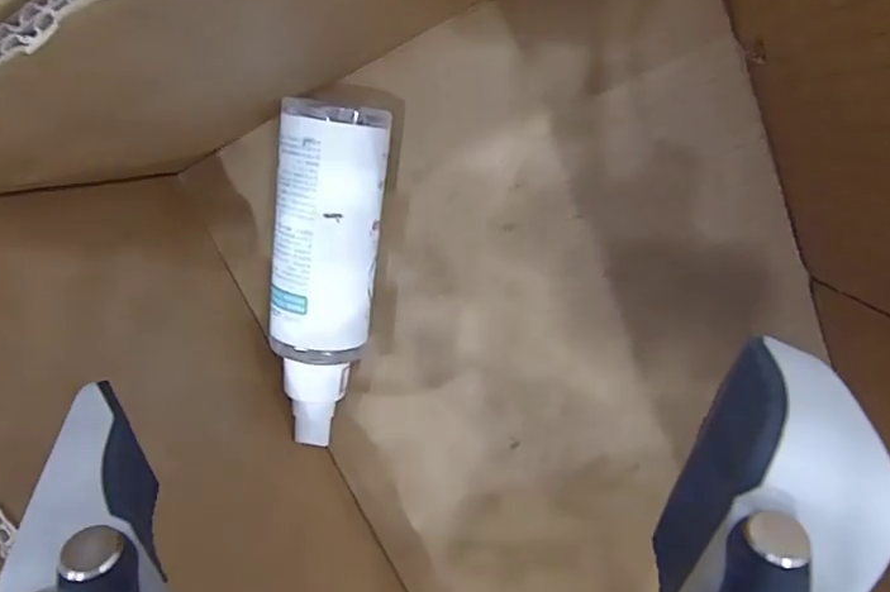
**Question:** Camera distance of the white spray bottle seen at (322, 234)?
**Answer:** The camera is 22.5 centimeters from the white spray bottle seen at (322, 234).

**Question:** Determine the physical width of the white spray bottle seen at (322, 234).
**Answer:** That'd be about 3.9 centimeters.

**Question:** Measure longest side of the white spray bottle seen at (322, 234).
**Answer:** close to 14.1 centimeters

